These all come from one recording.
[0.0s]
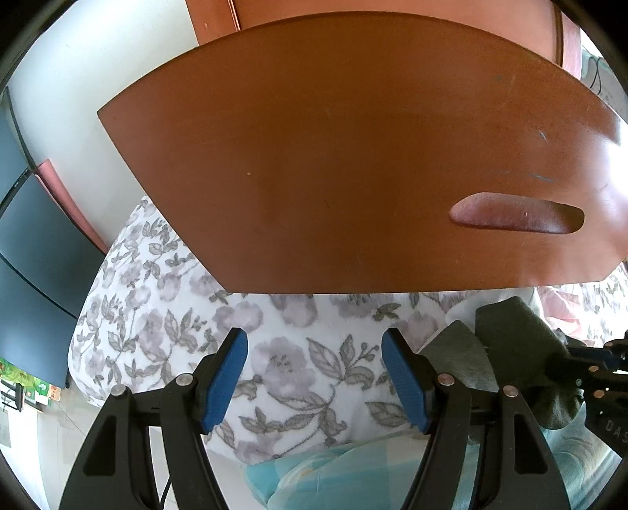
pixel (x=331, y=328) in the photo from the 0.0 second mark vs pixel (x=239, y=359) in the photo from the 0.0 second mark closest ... pixel (x=239, y=359) in the photo from the 0.0 second mark
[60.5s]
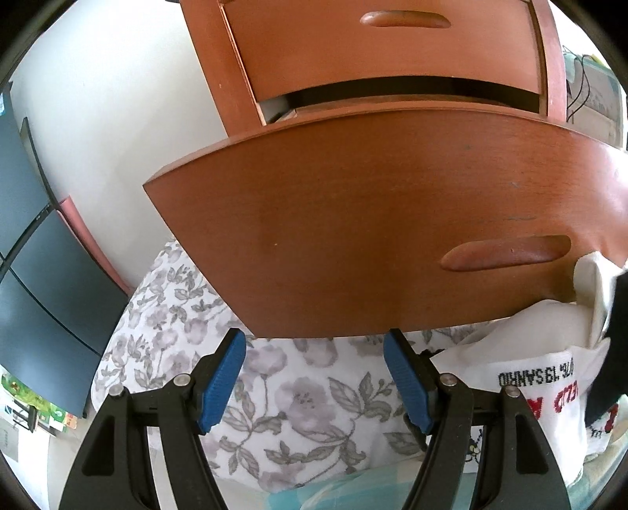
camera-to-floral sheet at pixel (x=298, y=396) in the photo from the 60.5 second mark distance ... 26 centimetres
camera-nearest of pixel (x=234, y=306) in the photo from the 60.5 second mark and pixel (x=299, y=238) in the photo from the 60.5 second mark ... pixel (x=299, y=238) in the photo from the 60.5 second mark
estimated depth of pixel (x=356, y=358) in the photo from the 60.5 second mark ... 28 centimetres
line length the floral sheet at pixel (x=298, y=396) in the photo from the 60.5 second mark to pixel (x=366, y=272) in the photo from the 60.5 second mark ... 21 centimetres
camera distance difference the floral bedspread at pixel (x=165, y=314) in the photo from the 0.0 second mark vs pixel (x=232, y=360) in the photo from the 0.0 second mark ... 20 centimetres
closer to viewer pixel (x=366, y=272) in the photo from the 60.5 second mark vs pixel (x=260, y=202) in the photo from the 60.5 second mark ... pixel (x=260, y=202) in the photo from the 60.5 second mark
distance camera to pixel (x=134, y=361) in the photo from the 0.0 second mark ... 27 centimetres
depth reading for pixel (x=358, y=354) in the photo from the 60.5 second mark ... 28 centimetres
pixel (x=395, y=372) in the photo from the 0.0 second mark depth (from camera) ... 9 centimetres
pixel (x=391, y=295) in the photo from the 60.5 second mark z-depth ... 12 centimetres
